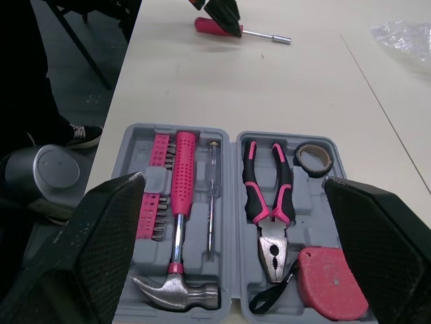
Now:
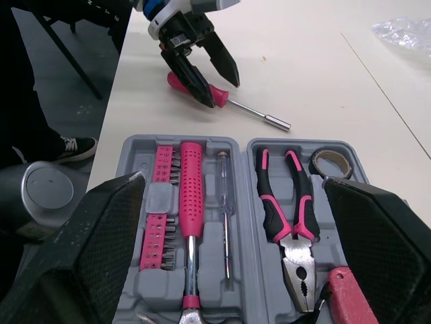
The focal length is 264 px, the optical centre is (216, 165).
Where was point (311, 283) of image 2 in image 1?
[282, 259]
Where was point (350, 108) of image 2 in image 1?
[339, 107]
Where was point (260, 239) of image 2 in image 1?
[241, 220]
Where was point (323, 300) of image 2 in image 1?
[291, 274]
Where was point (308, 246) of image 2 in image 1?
[283, 228]
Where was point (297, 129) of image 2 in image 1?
[284, 124]
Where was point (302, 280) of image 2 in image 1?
[274, 256]
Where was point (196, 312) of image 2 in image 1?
[179, 277]
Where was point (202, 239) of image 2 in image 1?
[189, 217]
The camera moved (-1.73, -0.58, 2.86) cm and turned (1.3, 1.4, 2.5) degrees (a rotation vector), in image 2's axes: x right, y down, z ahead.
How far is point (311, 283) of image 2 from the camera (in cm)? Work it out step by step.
Same point in image 1: (282, 259)
Lens distortion: small
Corrected for the turn = (282, 259) rotated by (-1.3, -1.4, -2.5) degrees = (280, 262)
Parallax in x = 280 − 311 = -31 px
Pixels from centre = 280 − 216 = 64 px
Depth = (focal length × move right − pixels from centre × move ahead) / parallax = (264 × (-1.73) − 64 × 2.86) / (-31) = (-456.72 − 183.04) / (-31) = -639.76 / (-31) = 20.6 cm
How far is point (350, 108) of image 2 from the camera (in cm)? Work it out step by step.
Same point in image 1: (339, 107)
Lens distortion: small
Corrected for the turn = (339, 107) rotated by (-1.3, -1.4, -2.5) degrees = (328, 109)
Parallax in x = 328 − 350 = -22 px
Pixels from centre = 328 − 216 = 112 px
Depth = (focal length × move right − pixels from centre × move ahead) / parallax = (264 × (-1.73) − 112 × 2.86) / (-22) = (-456.72 − 320.32) / (-22) = -777.04 / (-22) = 35.3 cm
